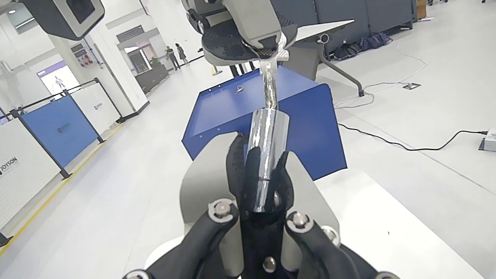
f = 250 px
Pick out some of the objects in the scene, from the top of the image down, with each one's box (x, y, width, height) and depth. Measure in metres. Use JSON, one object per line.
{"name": "white table", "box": [282, 20, 82, 76], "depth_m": 2.384}
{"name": "blue box", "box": [182, 66, 165, 114], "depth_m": 0.675}
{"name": "white partition panel", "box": [71, 83, 49, 52], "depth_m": 4.987}
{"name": "blue partition panel", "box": [21, 96, 76, 72], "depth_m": 3.913}

